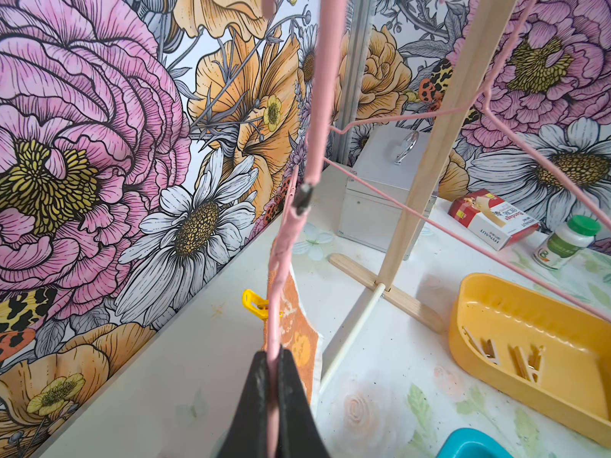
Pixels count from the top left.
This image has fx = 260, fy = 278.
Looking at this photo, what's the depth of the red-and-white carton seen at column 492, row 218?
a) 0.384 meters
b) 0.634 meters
b)
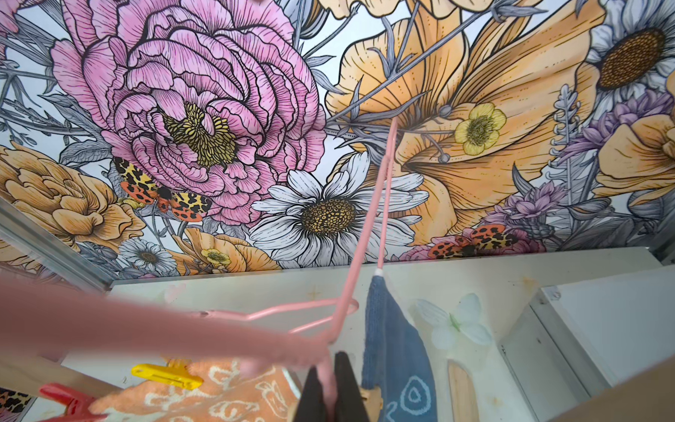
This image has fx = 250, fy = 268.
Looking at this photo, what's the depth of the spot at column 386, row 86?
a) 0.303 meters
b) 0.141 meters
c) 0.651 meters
a)
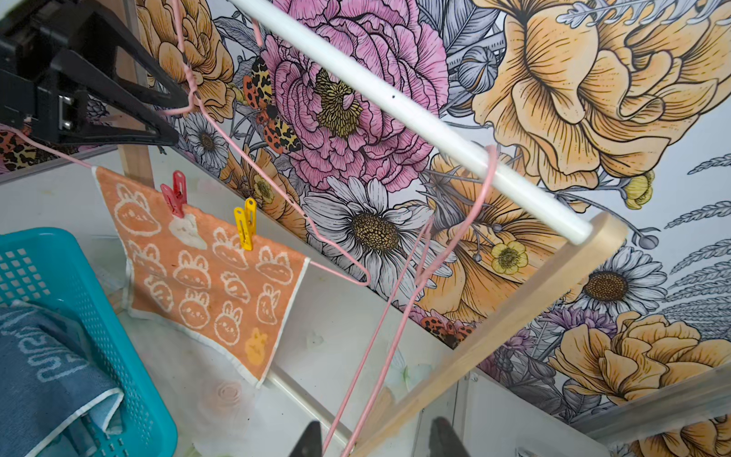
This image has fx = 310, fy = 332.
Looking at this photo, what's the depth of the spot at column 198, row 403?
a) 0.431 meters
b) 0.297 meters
a)
